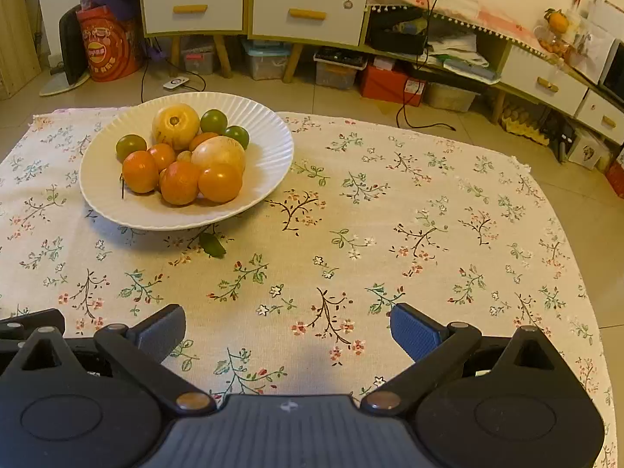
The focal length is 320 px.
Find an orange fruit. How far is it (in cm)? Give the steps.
Pixel: (221, 180)
Endpoints: (198, 183), (242, 183)
Size in pixels = 242 - 198 = 44 px
True size ~ 3.5 cm
Depth = focal length * true size / size in pixels = 320 * 3.5 / 44 = 25.5 cm
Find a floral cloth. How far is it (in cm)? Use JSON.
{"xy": [378, 217], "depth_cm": 29.5}
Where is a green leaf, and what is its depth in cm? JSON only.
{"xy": [209, 241], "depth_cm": 27.3}
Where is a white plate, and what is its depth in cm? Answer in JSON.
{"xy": [269, 151], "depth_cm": 30.3}
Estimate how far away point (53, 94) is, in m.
1.043
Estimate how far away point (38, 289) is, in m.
0.221
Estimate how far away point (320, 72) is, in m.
1.061
